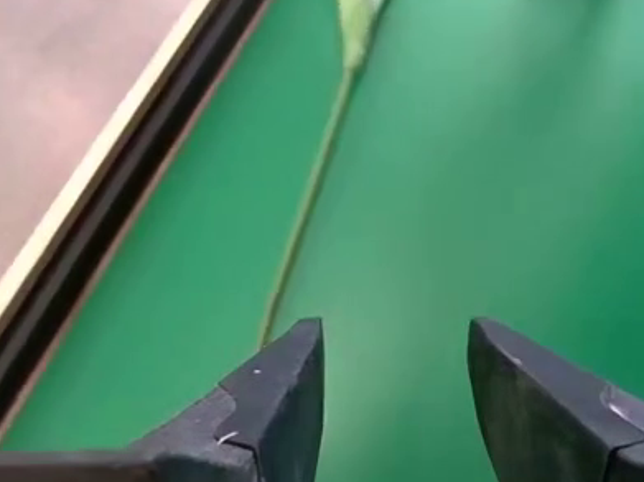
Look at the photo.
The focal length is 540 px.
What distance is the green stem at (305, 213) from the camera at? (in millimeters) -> ~294 mm
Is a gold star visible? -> nope
